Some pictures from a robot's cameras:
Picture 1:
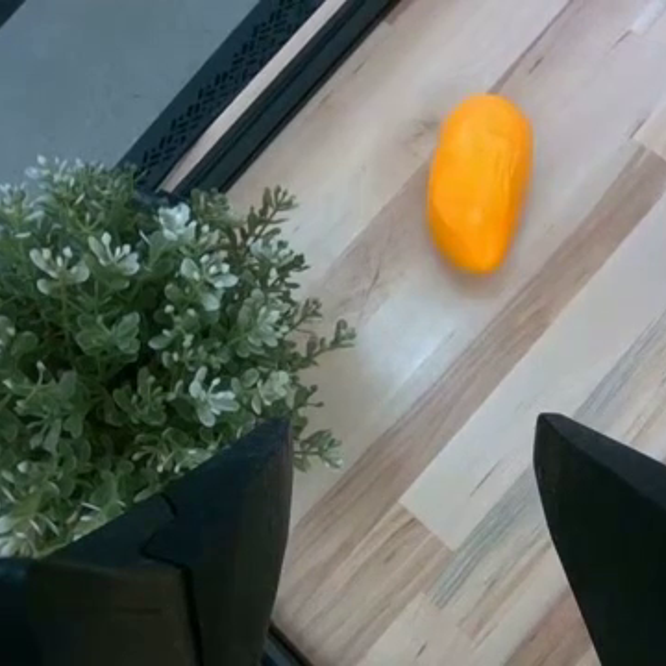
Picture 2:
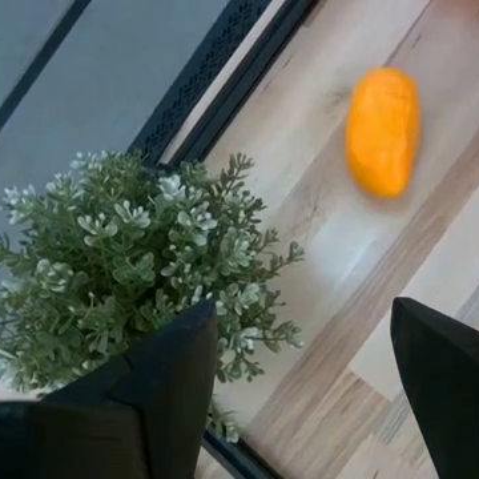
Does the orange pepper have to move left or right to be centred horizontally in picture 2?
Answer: left
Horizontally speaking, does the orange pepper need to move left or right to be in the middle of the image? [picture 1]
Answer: left
